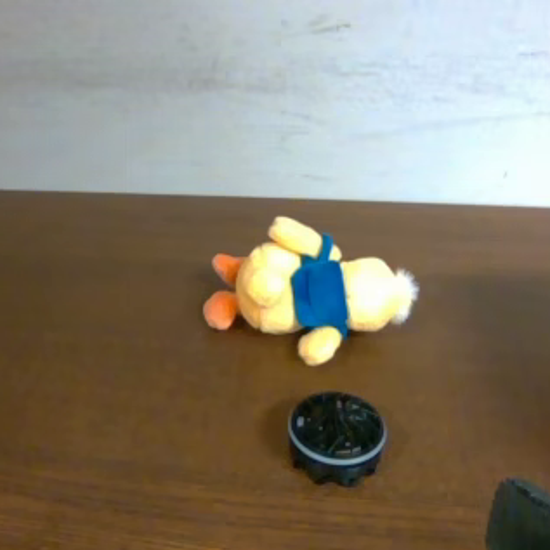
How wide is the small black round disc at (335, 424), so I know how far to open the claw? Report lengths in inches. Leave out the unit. 2.0
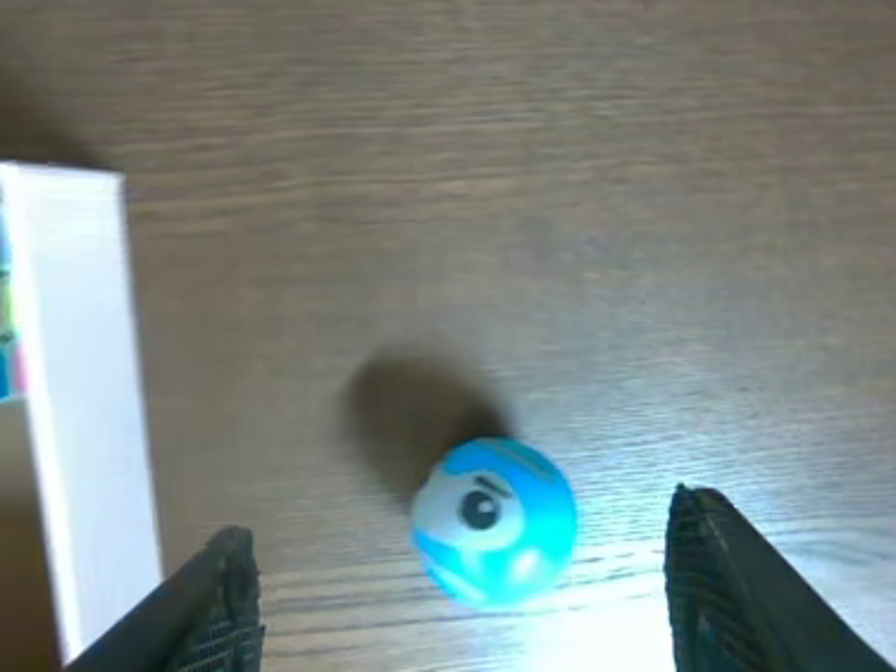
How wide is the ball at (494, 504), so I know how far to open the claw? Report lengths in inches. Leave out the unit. 2.2
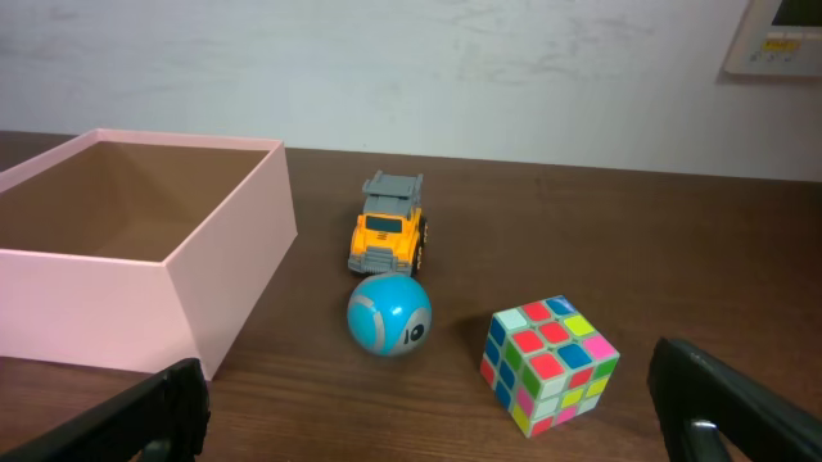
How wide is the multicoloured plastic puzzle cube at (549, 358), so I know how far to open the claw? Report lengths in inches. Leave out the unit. 2.9
